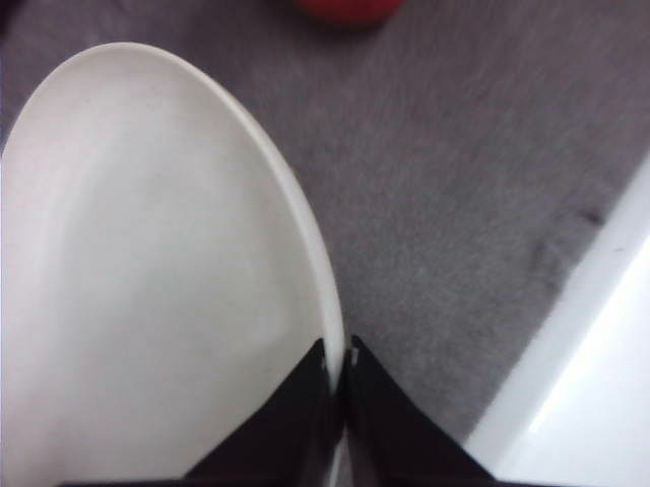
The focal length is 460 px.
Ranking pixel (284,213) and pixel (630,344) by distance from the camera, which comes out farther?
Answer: pixel (630,344)
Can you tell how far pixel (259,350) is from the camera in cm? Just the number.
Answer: 15.2
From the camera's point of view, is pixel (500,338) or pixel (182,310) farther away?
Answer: pixel (500,338)
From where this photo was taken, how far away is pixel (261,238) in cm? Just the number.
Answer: 15.0
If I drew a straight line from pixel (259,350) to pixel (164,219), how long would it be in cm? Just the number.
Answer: 6.4
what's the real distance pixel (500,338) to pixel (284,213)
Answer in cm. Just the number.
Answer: 11.7
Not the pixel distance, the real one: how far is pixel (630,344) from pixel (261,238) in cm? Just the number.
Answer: 16.1
